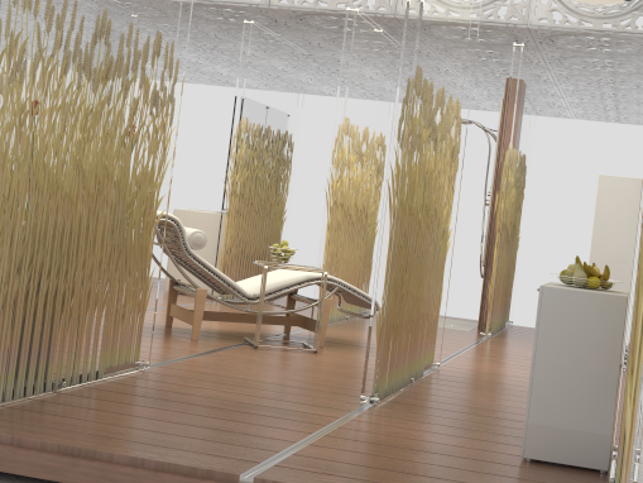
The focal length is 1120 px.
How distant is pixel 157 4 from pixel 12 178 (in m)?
1.44

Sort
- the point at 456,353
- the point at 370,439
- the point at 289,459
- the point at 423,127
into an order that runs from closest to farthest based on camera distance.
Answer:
the point at 289,459, the point at 370,439, the point at 423,127, the point at 456,353

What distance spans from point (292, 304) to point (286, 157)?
3635mm

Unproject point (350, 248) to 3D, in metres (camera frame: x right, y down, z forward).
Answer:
(0.25, 0.06, 9.73)

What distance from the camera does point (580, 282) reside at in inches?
187

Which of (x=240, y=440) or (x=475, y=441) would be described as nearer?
(x=240, y=440)

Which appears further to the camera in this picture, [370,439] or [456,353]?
[456,353]

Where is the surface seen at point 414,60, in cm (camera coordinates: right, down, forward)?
(47, -90, 553)

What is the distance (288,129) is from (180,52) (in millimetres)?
5853

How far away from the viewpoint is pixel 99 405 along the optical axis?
488 centimetres

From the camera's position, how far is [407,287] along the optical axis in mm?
5965

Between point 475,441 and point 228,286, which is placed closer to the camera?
point 475,441

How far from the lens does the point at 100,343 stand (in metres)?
5.41

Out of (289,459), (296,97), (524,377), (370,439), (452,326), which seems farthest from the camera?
(296,97)

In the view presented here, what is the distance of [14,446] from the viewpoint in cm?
411

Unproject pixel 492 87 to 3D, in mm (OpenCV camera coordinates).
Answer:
(2221, -2000, 14428)

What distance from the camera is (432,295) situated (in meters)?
6.74

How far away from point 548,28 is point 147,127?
536 cm

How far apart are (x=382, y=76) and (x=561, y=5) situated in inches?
68.2

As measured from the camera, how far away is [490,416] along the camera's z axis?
18.5 ft

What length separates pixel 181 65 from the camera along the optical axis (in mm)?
5888

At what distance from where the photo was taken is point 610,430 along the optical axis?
4506mm

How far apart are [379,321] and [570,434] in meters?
1.37
